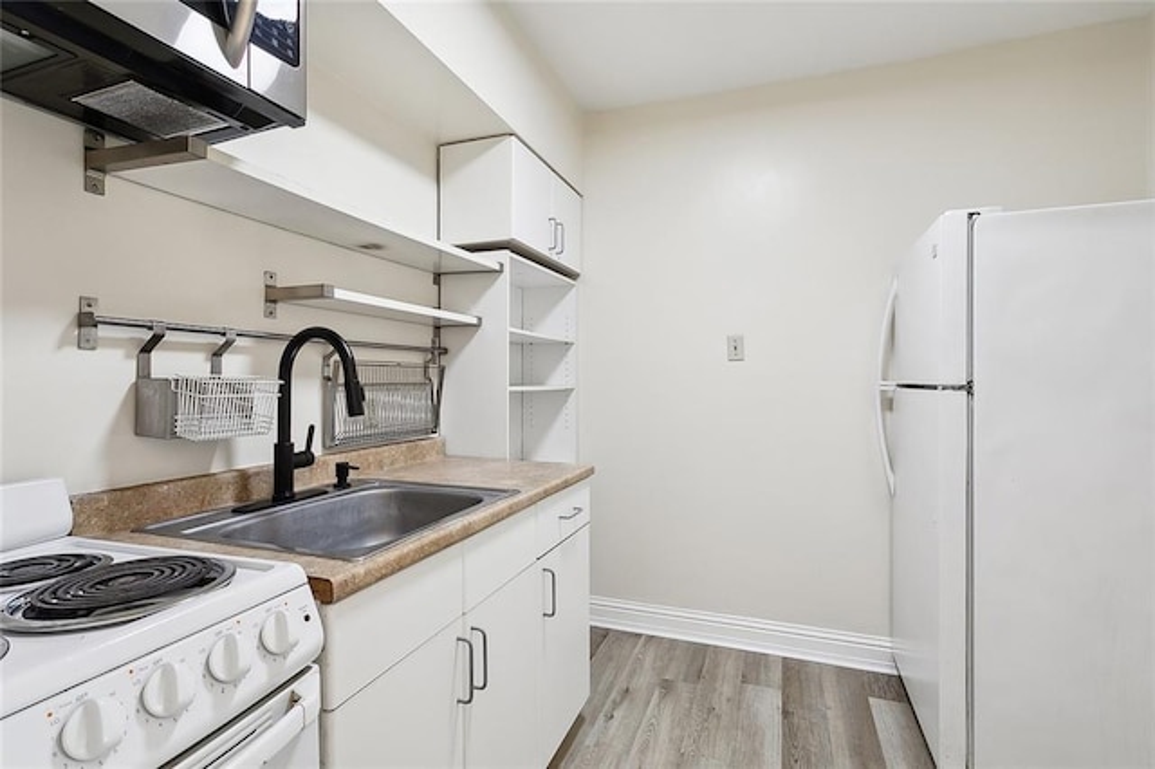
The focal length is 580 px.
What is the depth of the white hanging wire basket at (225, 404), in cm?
123.7
